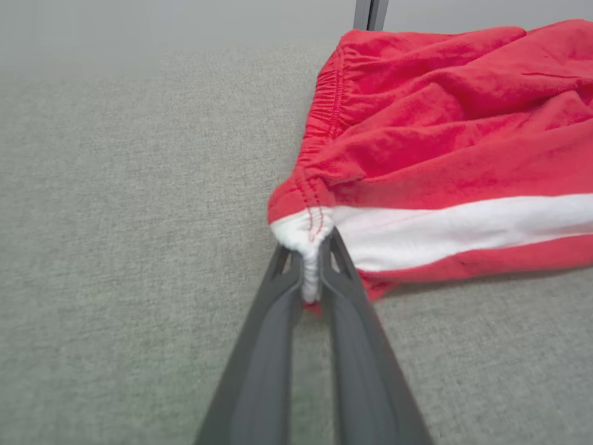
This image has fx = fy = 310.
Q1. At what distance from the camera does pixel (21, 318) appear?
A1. I'd say 12.3 centimetres.

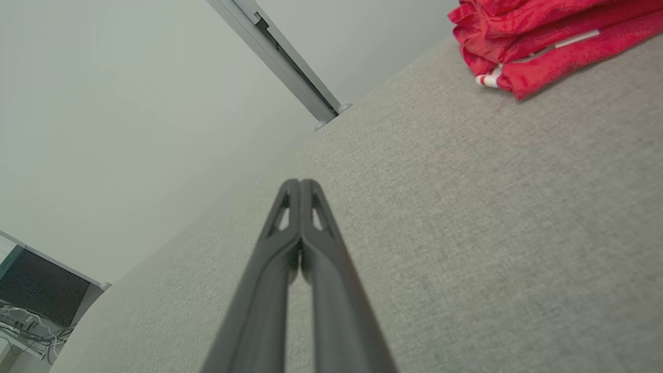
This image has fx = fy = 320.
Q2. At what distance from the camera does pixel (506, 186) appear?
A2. I'd say 19.5 centimetres.

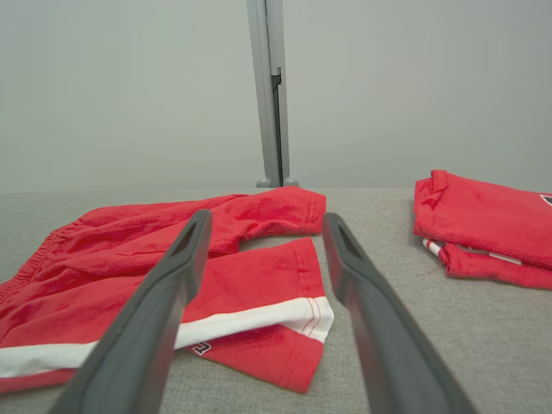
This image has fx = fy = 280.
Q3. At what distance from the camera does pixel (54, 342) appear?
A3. I'd say 18.9 centimetres.

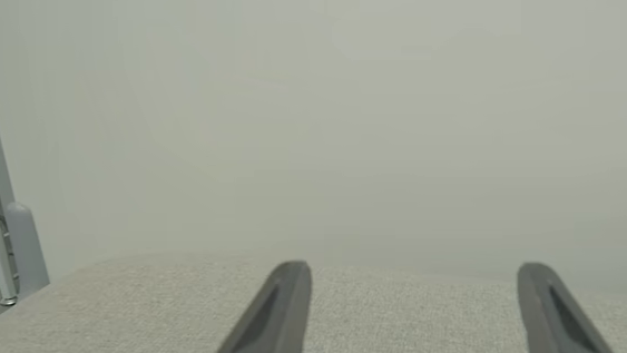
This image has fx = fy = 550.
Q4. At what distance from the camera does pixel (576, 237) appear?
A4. I'd say 66.7 centimetres.

